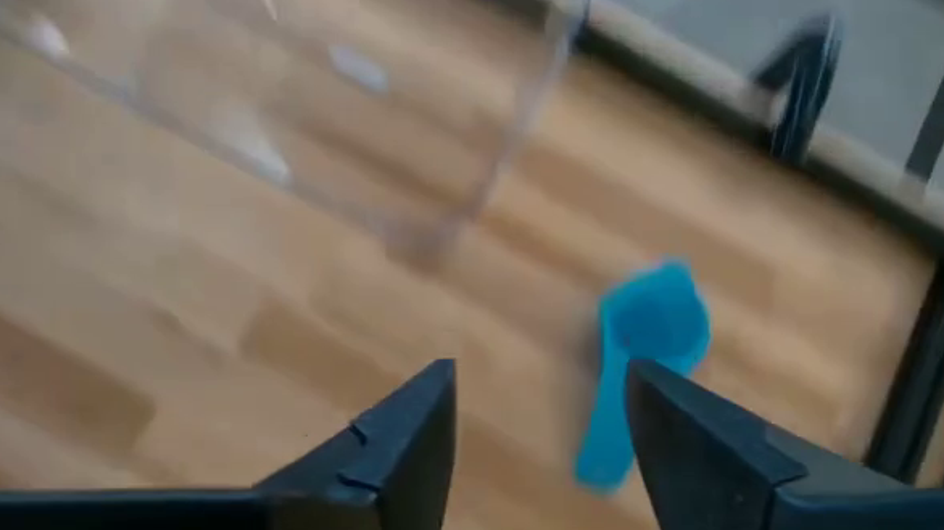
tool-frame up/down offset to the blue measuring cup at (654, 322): Down 2.8 inches
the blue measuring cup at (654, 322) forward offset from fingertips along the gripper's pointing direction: 7.3 inches
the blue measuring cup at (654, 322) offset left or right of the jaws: Right 3.2 inches
